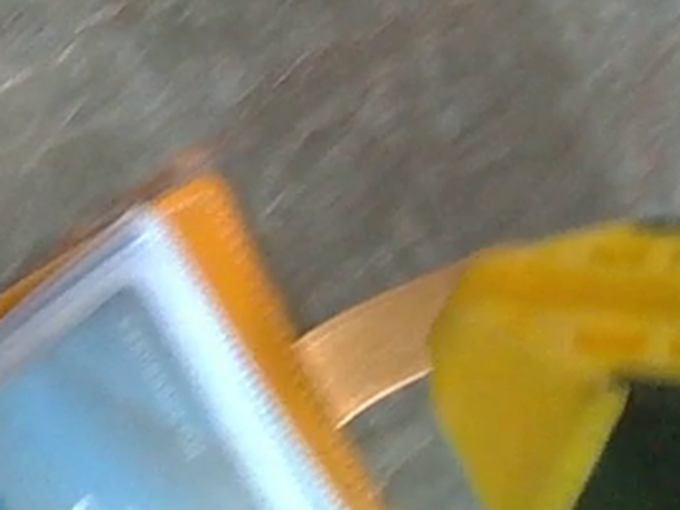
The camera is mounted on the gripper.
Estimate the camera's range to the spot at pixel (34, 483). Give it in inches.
Close to 5.7 in.

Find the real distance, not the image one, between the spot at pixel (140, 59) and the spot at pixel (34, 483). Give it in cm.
About 8.4 cm.

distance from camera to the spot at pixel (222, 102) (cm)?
20.2 cm or so.

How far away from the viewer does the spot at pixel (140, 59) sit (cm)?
It's about 18.9 cm away.

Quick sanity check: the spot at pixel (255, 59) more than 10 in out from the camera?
no

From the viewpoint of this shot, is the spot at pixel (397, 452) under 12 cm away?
no

